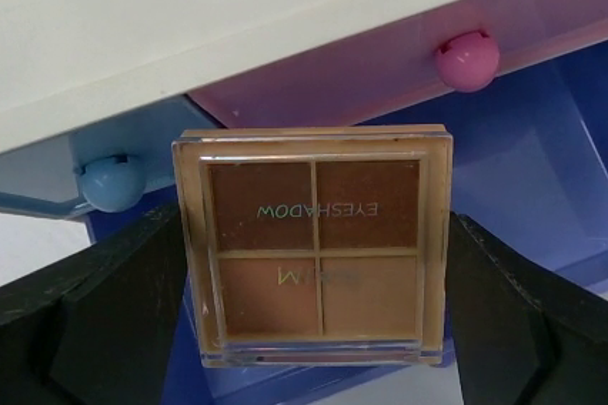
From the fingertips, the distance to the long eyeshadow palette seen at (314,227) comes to 0.01 m.
